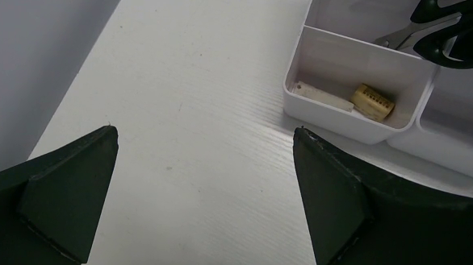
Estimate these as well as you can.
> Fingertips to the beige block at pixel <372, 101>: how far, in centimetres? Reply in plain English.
The beige block at pixel <372, 101> is located 18.8 centimetres from the end effector's fingertips.
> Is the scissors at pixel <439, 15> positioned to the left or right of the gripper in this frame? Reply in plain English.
For alignment with the scissors at pixel <439, 15>, the direction of travel is right.
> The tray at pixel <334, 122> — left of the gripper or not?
no
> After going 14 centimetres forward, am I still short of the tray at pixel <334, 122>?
no
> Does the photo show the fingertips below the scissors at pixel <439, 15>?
Yes.
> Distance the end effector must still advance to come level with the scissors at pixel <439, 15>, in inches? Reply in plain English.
In the pointing direction, the distance still to close between the jaws and the scissors at pixel <439, 15> is 3.5 inches.
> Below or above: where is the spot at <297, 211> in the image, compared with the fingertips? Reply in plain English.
The spot at <297, 211> appears below the fingertips in the image.
